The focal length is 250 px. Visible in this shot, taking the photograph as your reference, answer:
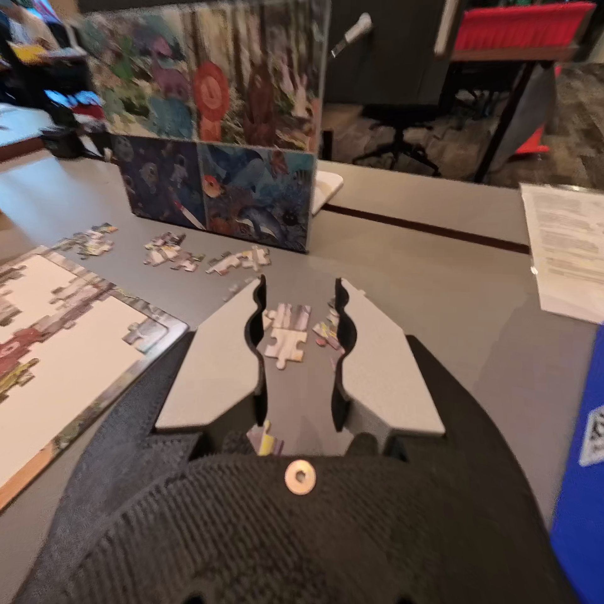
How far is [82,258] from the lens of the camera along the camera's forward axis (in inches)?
13.24

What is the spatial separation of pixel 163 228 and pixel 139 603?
41.9cm

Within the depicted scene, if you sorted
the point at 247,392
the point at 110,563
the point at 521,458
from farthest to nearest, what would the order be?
1. the point at 521,458
2. the point at 247,392
3. the point at 110,563

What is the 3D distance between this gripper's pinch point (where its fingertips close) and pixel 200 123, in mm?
266

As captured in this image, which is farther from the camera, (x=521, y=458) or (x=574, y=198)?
(x=574, y=198)

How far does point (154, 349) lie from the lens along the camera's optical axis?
0.781 ft

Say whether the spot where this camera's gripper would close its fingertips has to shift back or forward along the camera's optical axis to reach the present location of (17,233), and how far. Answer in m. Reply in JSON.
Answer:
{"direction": "forward", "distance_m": 0.233}

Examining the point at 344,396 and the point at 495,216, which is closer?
the point at 344,396

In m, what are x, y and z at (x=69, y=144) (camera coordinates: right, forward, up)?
(-0.532, 0.579, 0.360)

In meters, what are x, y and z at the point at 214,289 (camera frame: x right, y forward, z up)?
(-0.099, 0.288, 0.014)

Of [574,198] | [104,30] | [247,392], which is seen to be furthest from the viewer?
[574,198]

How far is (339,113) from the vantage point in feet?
0.875

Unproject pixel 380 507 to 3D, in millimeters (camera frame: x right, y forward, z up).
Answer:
(14, 46, -37)

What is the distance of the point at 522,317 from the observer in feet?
0.801

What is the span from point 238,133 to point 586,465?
39.1 centimetres

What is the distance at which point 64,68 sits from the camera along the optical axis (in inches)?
83.28

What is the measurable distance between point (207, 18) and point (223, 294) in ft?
0.866

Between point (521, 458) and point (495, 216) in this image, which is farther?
point (495, 216)

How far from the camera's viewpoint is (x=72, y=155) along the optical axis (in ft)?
1.934

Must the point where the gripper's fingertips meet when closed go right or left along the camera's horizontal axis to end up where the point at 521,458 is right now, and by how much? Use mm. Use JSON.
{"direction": "right", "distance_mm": 147}

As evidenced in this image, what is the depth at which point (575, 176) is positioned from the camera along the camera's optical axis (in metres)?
1.875

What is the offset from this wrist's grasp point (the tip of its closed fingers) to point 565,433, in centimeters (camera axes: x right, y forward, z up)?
(18.5, 2.6, -10.7)

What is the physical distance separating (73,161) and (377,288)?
29.53 inches

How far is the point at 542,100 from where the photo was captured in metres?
1.356

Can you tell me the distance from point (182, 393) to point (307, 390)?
14.9cm

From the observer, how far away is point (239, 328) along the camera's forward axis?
94mm

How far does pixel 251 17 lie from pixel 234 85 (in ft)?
0.171
